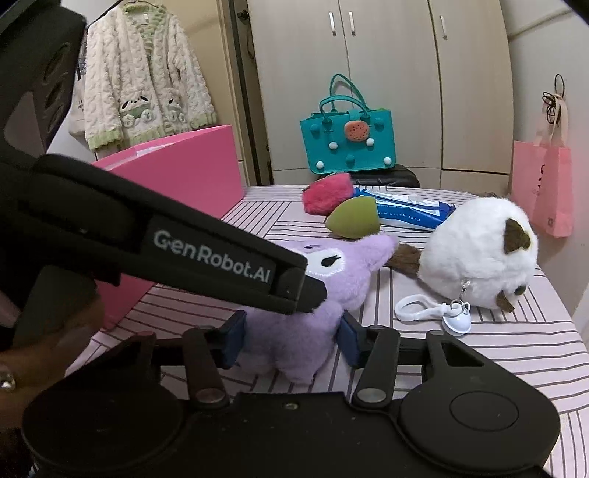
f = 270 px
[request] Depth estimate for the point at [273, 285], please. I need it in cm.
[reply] 7.7 cm
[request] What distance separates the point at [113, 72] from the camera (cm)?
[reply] 64.2 cm
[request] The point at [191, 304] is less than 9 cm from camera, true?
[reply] no
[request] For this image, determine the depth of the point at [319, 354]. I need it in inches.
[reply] 5.1 in
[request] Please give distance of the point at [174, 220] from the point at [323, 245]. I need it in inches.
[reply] 5.2 in
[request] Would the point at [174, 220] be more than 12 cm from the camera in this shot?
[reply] no
